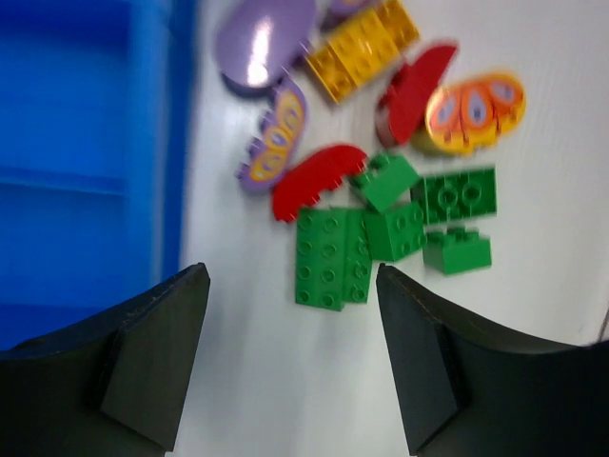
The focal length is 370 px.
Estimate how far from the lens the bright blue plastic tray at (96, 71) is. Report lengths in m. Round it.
About 0.21 metres
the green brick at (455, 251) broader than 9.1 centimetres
No
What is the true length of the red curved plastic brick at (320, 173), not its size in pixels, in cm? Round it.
About 6 centimetres
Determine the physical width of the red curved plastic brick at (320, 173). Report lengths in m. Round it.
About 0.02 metres
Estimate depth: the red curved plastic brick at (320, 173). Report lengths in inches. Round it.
About 8 inches
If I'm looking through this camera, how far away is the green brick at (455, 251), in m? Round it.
About 0.23 metres
